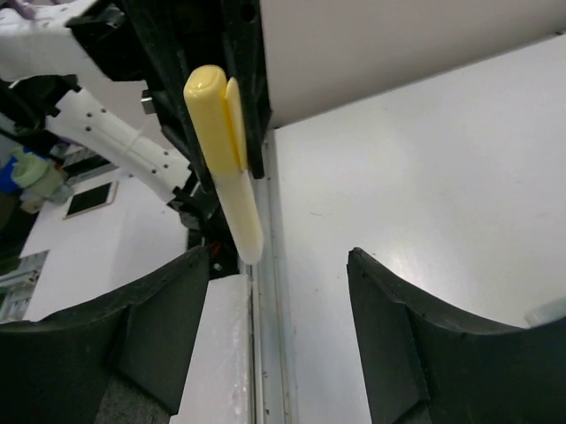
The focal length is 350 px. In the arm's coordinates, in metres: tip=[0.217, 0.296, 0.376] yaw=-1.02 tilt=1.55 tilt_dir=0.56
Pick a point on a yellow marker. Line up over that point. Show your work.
Yellow marker: pixel (213, 102)
Where the gripper would land: (378, 403)
Error right in the picture ≈ -0.006 m
Error up in the picture ≈ 0.033 m
Picture right, in the arm's axes = (cos(yaw), sin(yaw)) = (cos(-1.02), sin(-1.02)) = (0.523, -0.852)
Picture up, in the arm's axes = (-sin(yaw), cos(yaw)) = (0.852, 0.523)
Move = error right · picture right + error up · picture up = -0.006 · (0.523, -0.852) + 0.033 · (0.852, 0.523) = (0.025, 0.022) m
Goal = tip + move = (0.217, 0.296) + (0.025, 0.022) = (0.242, 0.318) m
Distance to move = √(0.025² + 0.022²) = 0.033 m
Lined up to begin with (within 0.02 m)? 0.033 ≥ 0.02, so no
